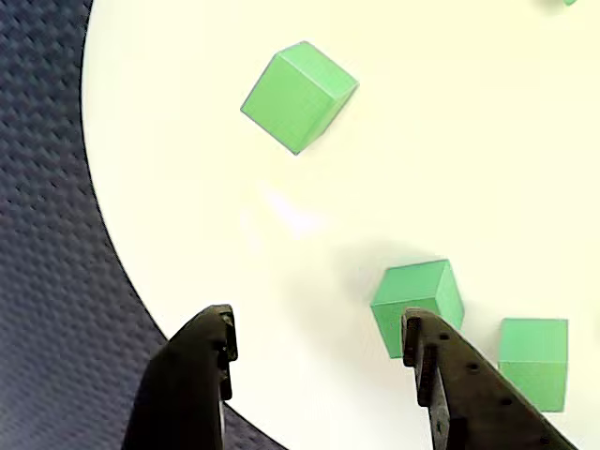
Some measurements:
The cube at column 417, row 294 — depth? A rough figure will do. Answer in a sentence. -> Its depth is about 16 centimeters.
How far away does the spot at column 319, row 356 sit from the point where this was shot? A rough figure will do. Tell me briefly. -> Looks like 20 centimeters.
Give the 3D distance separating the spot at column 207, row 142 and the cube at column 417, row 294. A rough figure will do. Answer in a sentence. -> They're about 9 centimeters apart.
